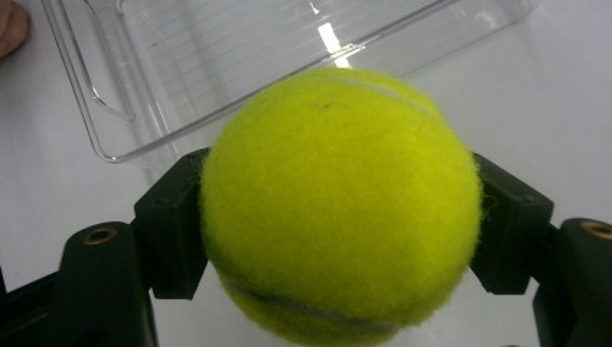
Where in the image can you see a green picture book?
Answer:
Not in this picture.
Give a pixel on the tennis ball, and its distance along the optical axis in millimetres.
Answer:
339,207, 60 mm
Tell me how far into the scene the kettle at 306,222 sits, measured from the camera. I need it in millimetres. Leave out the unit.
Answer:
Kettle not found.
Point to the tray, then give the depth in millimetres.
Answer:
116,138, 215 mm
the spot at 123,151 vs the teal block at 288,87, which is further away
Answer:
Not in frame.
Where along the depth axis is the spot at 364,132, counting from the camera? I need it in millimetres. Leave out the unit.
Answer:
63
